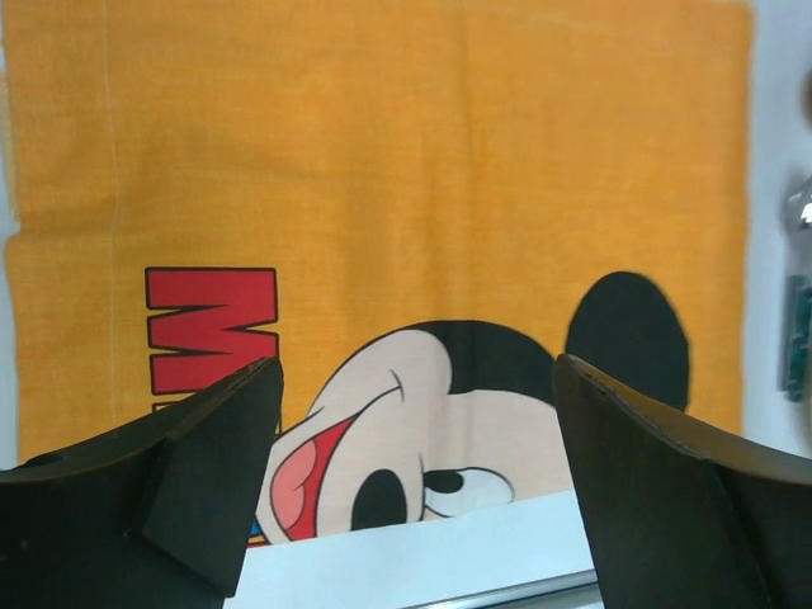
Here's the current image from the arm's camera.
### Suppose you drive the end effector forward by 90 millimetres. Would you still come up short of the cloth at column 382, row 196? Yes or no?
Yes

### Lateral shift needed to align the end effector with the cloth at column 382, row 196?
Left by 23 millimetres

